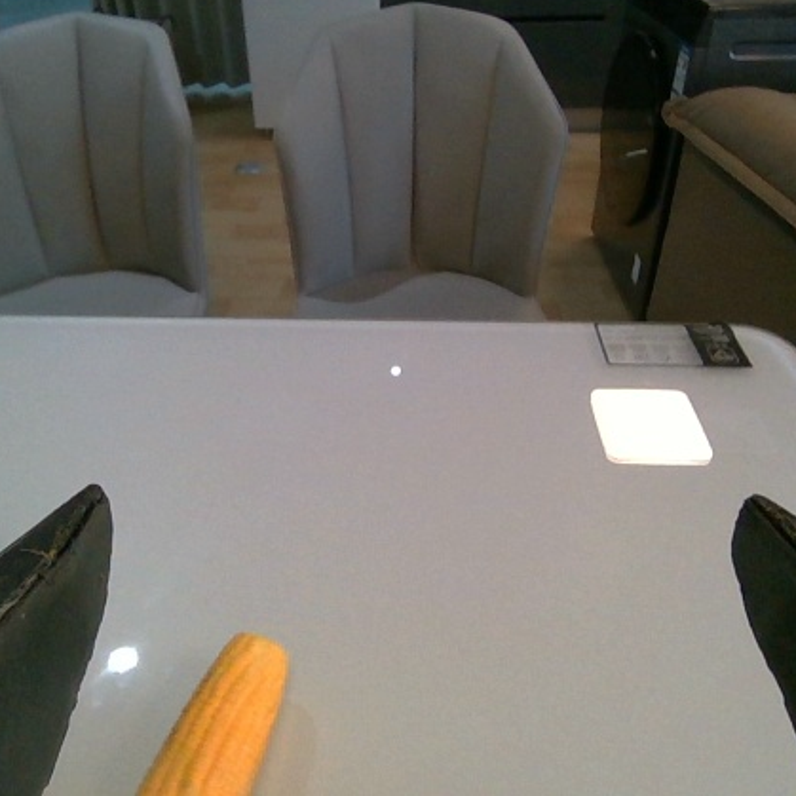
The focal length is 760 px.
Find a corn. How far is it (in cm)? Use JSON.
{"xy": [219, 719], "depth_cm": 36.9}
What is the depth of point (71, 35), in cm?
123.3
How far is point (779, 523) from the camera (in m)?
0.092
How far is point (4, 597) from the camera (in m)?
0.076
